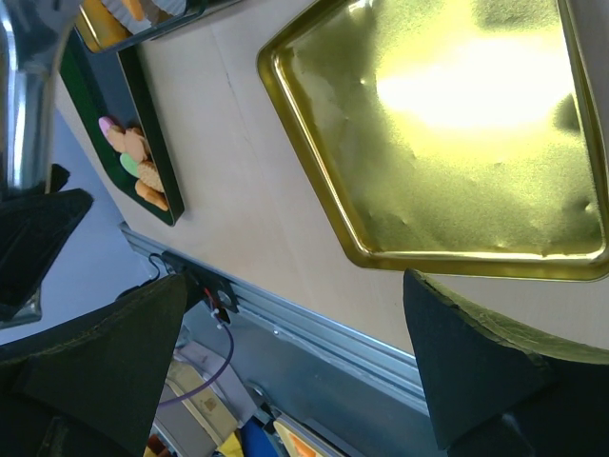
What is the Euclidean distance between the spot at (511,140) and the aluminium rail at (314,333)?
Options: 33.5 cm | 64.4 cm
33.5 cm
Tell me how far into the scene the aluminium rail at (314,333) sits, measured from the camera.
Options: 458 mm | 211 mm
458 mm
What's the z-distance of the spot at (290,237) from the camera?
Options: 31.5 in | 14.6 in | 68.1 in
14.6 in
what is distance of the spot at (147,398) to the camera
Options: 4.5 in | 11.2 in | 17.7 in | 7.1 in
4.5 in
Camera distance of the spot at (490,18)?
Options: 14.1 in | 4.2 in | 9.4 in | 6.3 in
6.3 in
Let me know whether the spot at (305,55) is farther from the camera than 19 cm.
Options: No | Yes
Yes
